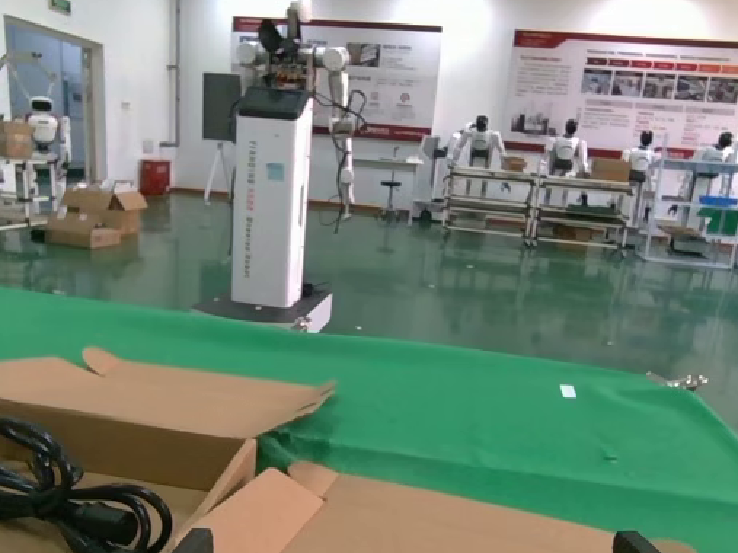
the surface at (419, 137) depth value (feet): 22.0
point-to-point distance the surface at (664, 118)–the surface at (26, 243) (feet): 21.1
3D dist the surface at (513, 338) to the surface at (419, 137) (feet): 12.8
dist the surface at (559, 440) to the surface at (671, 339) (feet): 11.1
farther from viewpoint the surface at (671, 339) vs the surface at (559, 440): surface at (671, 339)
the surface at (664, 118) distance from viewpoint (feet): 20.7
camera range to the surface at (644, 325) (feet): 12.4
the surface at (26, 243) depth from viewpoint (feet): 15.2
